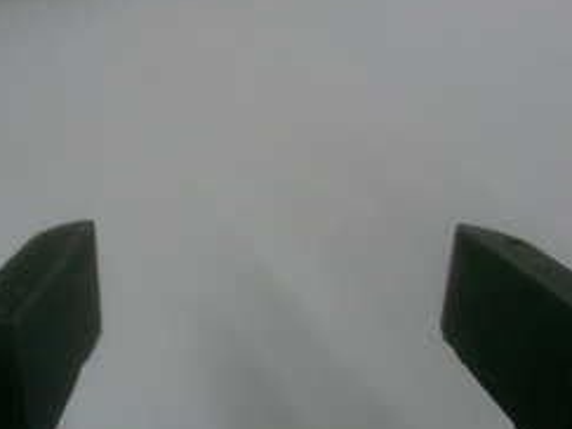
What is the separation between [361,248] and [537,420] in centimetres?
12.5

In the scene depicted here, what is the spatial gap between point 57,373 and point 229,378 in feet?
0.341

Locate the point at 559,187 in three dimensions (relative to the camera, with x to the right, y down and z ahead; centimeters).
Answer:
(11.1, -1.1, 22.4)

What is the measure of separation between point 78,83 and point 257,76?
3.58 inches

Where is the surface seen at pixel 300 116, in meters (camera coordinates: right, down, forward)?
(0.006, -0.046, 0.242)

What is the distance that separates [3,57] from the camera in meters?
0.259

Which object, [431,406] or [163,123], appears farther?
[163,123]

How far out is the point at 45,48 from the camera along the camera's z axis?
264 mm

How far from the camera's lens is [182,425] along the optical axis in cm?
16.4

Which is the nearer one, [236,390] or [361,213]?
[236,390]

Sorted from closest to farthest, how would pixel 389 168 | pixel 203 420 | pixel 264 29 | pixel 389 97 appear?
pixel 203 420, pixel 389 168, pixel 389 97, pixel 264 29

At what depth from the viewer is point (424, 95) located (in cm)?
25.2

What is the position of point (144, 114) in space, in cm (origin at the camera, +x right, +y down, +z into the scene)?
(-6.8, -4.8, 24.0)

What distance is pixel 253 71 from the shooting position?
25.8 cm

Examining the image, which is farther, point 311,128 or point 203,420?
point 311,128

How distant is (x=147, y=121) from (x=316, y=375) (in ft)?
0.457

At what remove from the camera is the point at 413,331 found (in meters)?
0.186

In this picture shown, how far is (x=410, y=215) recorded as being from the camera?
0.699ft

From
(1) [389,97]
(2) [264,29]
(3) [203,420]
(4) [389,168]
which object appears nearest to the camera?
(3) [203,420]

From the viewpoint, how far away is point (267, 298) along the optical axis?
19.0 centimetres

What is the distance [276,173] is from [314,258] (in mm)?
44

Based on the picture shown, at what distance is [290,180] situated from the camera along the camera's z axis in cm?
22.1

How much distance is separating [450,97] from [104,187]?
16.5 centimetres
